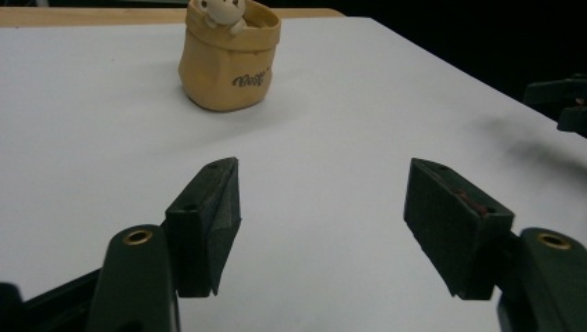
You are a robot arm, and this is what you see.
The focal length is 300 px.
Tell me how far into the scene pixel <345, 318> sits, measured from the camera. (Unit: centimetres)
Around 16.4 centimetres.

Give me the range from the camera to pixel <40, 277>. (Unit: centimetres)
I'd estimate 13.8 centimetres.

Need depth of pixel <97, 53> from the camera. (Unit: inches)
It's about 11.5 inches away.

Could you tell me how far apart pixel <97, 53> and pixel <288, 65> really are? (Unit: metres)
Estimated: 0.208 metres.

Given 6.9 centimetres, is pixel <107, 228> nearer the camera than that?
Nope.

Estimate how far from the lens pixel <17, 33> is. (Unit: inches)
Depth: 11.1 inches.

